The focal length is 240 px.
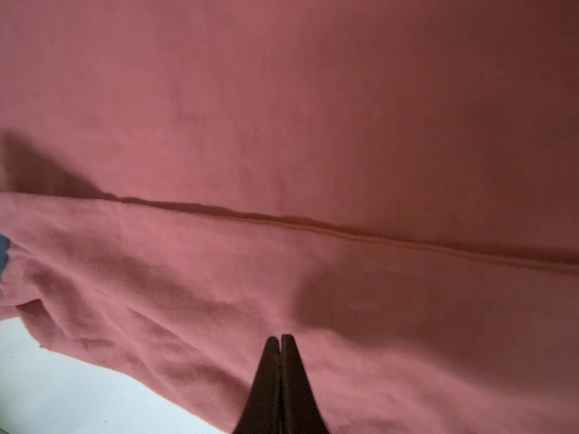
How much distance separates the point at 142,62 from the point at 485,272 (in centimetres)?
13.9

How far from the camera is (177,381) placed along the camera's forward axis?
0.14 meters

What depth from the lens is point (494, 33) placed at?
6.6cm

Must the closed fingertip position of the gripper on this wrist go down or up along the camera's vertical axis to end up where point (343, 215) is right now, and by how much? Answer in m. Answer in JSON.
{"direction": "up", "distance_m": 0.049}

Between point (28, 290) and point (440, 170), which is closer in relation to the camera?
point (440, 170)

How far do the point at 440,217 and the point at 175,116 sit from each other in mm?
100

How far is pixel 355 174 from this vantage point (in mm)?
83

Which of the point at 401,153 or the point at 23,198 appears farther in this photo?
the point at 23,198

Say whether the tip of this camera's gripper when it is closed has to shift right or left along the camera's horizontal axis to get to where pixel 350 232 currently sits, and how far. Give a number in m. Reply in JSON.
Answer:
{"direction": "right", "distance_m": 0.028}

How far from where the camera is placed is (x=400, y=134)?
0.08m

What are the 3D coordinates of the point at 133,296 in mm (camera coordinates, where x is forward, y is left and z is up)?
(122, 81, -38)

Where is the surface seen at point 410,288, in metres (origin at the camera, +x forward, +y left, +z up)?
(0.088, -0.042, -0.023)

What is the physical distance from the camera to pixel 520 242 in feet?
0.25

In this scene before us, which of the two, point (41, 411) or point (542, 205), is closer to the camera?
point (542, 205)

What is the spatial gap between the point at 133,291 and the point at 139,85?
3.63 inches

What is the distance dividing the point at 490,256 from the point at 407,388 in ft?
0.19

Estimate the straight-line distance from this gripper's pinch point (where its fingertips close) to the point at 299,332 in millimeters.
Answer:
13

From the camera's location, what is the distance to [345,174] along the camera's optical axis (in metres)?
0.08

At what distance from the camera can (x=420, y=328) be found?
89mm

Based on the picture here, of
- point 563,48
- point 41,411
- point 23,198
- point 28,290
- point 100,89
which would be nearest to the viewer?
point 563,48

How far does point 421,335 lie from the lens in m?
0.09

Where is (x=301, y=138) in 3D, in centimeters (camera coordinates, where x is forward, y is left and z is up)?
(8.3, -0.4, 2.5)

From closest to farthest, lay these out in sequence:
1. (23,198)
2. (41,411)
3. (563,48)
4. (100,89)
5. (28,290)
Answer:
1. (563,48)
2. (100,89)
3. (23,198)
4. (28,290)
5. (41,411)

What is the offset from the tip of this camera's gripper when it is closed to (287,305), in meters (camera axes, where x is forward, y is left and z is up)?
(0.008, -0.005, 0.014)

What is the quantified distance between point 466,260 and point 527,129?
38mm

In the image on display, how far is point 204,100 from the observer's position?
0.09m

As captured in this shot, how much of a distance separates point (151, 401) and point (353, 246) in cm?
19.0
